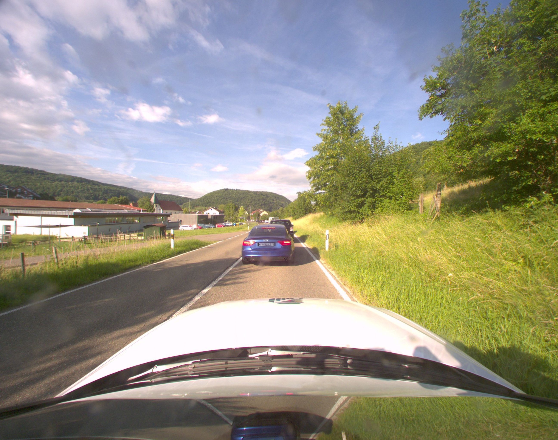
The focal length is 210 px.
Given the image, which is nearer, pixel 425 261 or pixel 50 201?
pixel 425 261

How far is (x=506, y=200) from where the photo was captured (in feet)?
22.9

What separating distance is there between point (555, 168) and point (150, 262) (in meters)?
12.2

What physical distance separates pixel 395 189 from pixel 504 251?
1134 cm

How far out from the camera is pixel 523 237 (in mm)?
4573

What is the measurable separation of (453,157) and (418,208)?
10713mm

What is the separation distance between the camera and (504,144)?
4.89 meters

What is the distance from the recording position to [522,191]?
6.49 m

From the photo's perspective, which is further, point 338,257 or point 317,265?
point 338,257

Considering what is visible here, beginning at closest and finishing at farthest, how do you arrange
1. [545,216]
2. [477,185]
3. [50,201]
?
[545,216], [477,185], [50,201]

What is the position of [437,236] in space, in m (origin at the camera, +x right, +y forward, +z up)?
(4.80, 6.50, -0.53)

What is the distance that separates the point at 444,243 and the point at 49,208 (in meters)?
78.3

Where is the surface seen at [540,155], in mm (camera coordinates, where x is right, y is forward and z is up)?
(7248, 5881, 1763)

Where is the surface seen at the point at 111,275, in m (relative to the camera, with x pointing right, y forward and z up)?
(-4.79, 5.82, -1.58)

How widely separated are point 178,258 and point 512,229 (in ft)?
35.4

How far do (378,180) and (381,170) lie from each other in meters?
0.84

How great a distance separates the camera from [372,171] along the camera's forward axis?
15696mm

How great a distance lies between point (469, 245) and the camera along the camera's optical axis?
5.31 metres

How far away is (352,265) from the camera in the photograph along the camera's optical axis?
605 centimetres

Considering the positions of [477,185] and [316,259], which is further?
[477,185]

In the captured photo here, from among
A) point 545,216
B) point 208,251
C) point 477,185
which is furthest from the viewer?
point 477,185

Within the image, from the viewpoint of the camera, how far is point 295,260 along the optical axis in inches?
286

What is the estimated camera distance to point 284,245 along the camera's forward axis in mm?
6625
